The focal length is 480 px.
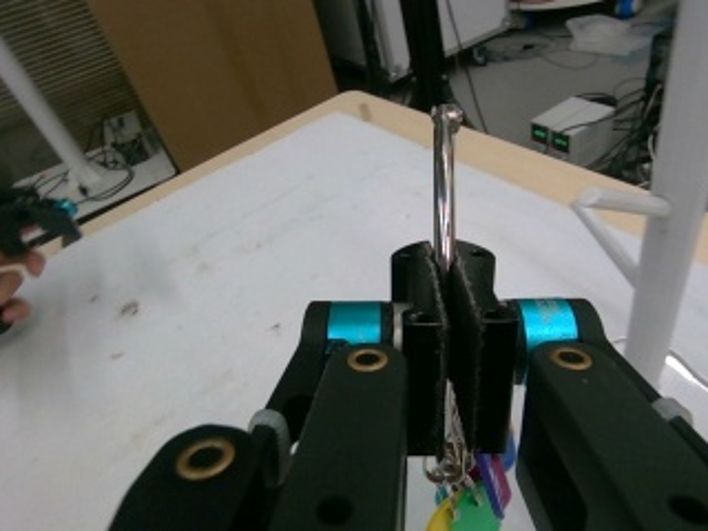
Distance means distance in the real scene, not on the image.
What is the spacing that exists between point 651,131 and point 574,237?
4.280 feet

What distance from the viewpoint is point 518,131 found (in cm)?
177.2

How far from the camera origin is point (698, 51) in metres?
0.134

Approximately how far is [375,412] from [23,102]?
2.387 m

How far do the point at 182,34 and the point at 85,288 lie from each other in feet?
5.119

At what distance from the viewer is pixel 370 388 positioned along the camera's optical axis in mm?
65

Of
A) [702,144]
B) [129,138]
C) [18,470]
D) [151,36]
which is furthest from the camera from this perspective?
[129,138]

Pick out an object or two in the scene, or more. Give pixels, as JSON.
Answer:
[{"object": "ring", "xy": [448, 175]}]

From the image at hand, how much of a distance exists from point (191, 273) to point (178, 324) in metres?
0.065

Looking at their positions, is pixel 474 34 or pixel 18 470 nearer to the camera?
pixel 18 470

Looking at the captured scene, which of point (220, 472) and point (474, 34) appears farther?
point (474, 34)

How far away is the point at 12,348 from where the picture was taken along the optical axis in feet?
1.472

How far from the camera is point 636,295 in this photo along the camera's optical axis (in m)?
0.209

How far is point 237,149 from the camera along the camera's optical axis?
69.6 cm

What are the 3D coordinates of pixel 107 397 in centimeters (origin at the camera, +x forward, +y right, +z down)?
(37.0, -18.3, 9.8)

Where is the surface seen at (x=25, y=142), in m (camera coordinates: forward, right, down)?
(2.188, -1.425, -0.535)

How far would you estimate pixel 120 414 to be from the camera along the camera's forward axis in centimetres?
35.4

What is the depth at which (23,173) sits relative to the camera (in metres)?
2.246
